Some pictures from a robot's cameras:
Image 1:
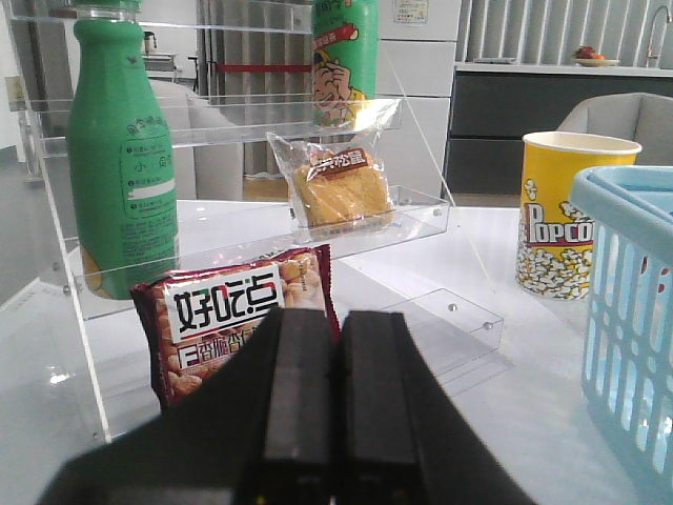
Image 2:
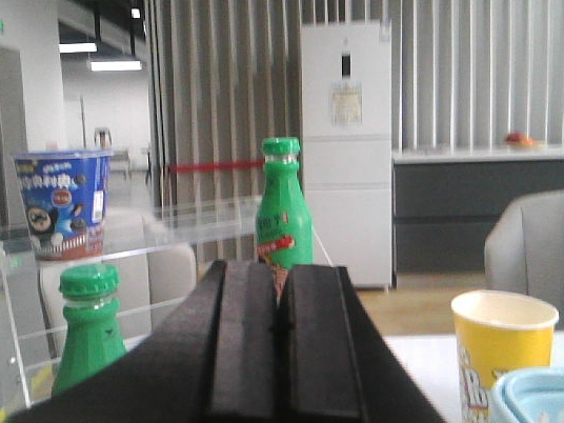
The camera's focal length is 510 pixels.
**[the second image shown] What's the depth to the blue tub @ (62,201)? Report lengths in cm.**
~50.1 centimetres

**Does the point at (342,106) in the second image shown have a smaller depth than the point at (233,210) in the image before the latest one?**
nope

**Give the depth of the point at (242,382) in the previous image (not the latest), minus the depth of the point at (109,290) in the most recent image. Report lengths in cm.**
-31.1 centimetres

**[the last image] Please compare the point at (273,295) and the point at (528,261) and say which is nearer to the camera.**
the point at (273,295)

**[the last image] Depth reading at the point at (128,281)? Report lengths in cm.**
~164.4 centimetres

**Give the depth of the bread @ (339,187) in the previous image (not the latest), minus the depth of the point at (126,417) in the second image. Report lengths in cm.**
39.4 centimetres

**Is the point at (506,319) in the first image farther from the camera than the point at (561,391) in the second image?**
yep

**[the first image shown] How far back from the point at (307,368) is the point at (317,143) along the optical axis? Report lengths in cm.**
~39.2 centimetres

